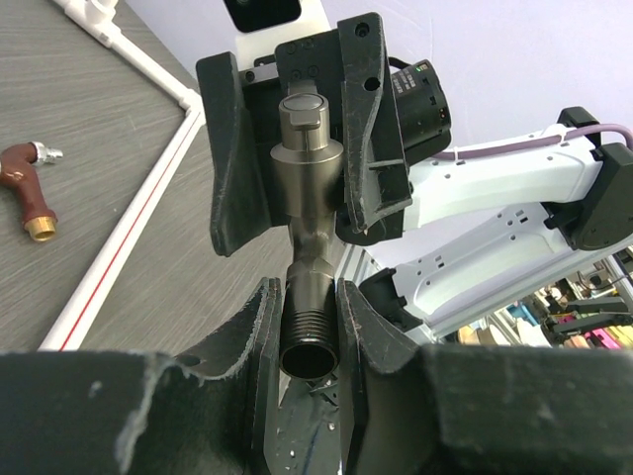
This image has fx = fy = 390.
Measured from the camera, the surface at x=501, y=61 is 0.634 meters away.
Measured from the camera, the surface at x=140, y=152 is 0.513 meters away.
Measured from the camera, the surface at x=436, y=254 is 0.481 meters away.
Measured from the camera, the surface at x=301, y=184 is 0.146 meters away.
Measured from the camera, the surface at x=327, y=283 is 0.142 meters away.
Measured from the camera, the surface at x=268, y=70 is 0.223 meters away.
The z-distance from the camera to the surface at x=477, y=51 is 0.637 meters.
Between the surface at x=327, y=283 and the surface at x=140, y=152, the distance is 0.460 meters.
